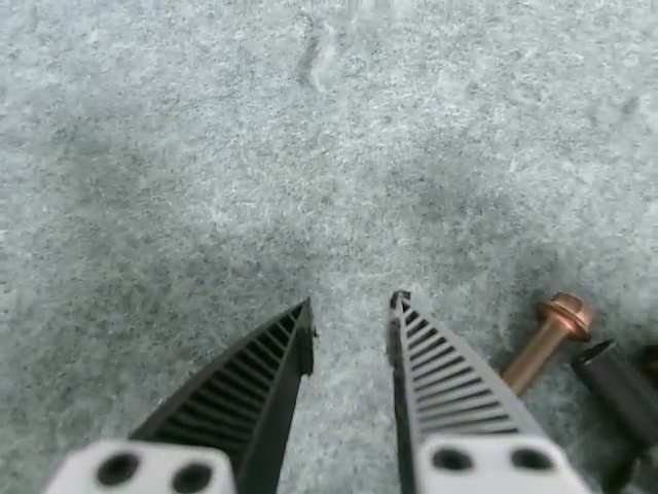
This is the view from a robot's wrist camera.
**Question:** Not the pixel distance, the real one: how far is pixel <268, 117> from the bolt at <545, 338>? Reply in plain English.
**Answer:** The distance is about 147 mm.

**Question:** Judge whether the bolt at <545, 338> lies more than 96 mm away from the camera. Answer yes or no.
**Answer:** yes

**Question:** How much larger is the depth of pixel <214, 58> than that of pixel <258, 304>? Reply in plain English.
**Answer:** About 47 mm.

**Question:** What's the depth to pixel <268, 117>? Reply in plain English.
**Answer:** It's about 214 mm away.

**Question:** Work out how far pixel <395, 46> is from the camera's viewpoint. Reply in plain English.
**Answer:** I'd estimate 231 mm.

**Question:** Along the viewing direction, how far away is pixel <463, 218>? Reply in plain English.
**Answer:** Around 195 mm.

**Question:** From where this photo was taken, how far away is pixel <3, 317>? Reply in plain English.
**Answer:** 178 mm, roughly.

